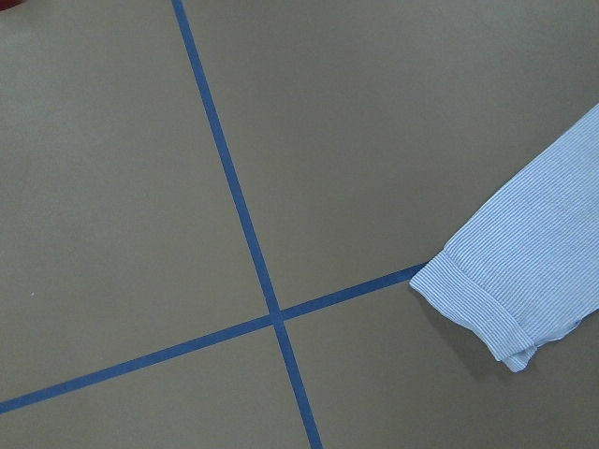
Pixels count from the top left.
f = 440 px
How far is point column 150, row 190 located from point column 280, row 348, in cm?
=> 19.7
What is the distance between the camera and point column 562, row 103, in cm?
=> 40.6
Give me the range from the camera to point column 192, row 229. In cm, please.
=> 41.8
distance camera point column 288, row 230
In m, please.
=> 0.410
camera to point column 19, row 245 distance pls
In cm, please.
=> 43.0
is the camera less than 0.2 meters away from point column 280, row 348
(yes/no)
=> no
